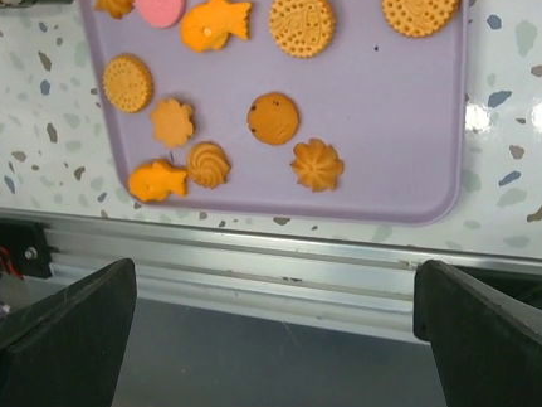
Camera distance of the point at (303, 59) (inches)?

14.5 in or so.

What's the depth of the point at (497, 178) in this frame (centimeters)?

About 34.9 cm from the camera.

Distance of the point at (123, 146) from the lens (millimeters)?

Its depth is about 466 mm.

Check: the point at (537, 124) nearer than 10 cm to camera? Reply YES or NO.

NO

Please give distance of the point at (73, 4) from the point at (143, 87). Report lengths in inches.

My estimate is 3.9 in.

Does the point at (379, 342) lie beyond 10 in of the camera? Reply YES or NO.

YES

